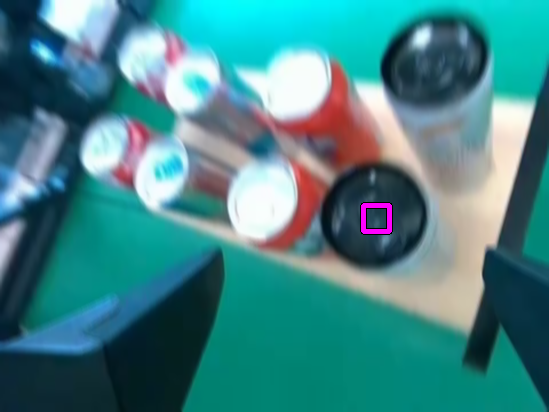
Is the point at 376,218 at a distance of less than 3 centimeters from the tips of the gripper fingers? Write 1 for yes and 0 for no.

0

